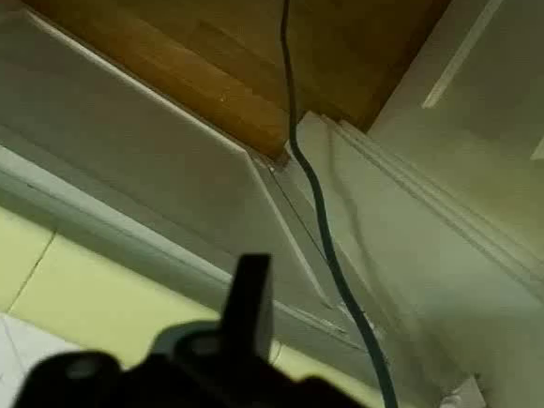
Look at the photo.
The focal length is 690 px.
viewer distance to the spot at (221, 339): 119 millimeters
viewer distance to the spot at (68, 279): 321 millimeters
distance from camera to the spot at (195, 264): 374 millimeters
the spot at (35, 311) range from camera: 322 millimeters
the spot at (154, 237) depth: 369 millimeters
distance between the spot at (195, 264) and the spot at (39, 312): 84 millimeters
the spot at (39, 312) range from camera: 323 millimeters
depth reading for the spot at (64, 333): 327 millimeters
